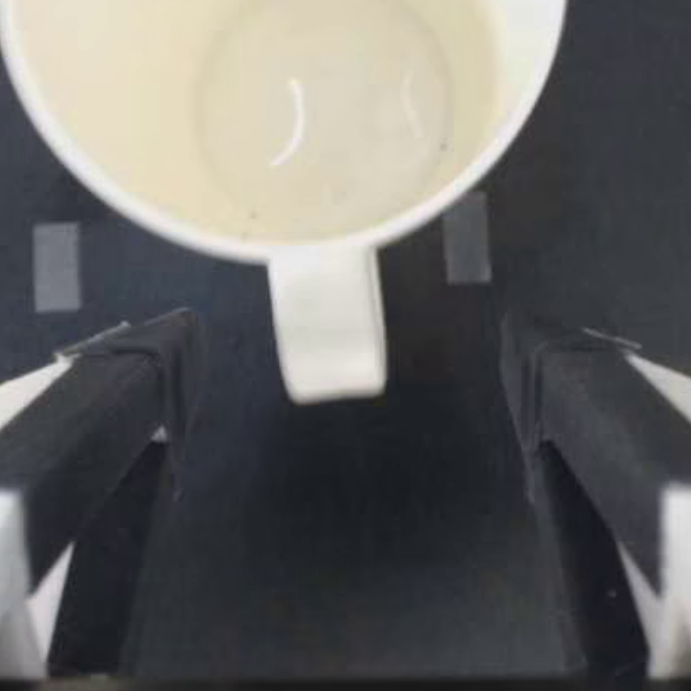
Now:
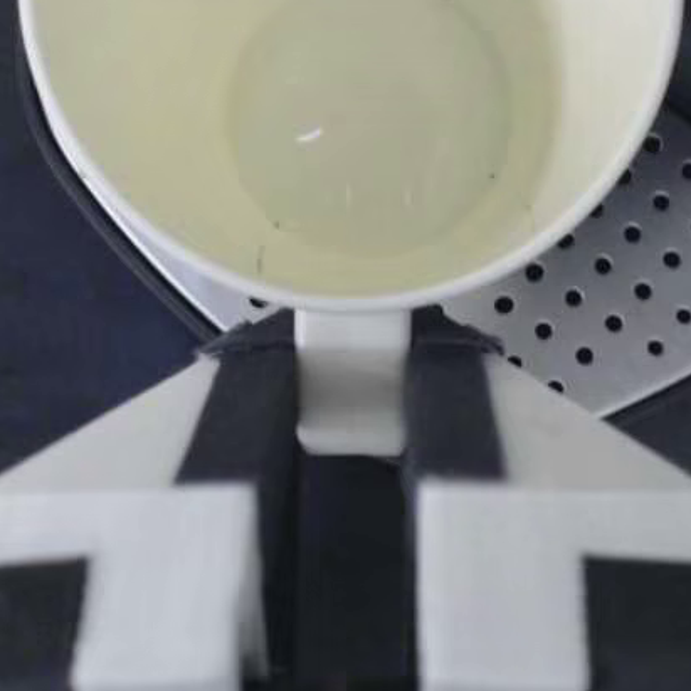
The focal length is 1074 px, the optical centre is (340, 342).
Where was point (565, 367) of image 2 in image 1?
out of view
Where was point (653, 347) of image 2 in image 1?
out of view
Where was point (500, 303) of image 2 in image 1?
out of view
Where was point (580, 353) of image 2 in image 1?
out of view
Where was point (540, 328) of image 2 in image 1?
out of view
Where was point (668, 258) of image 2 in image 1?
out of view
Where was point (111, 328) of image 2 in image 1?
out of view
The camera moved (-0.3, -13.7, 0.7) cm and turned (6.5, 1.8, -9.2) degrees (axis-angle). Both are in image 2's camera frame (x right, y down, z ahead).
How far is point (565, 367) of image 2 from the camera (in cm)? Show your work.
In image 1: out of view, so can't triangulate
Estimated depth ≈ 21.0 cm
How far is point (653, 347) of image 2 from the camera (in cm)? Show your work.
In image 1: out of view, so can't triangulate
Estimated depth ≈ 21.2 cm
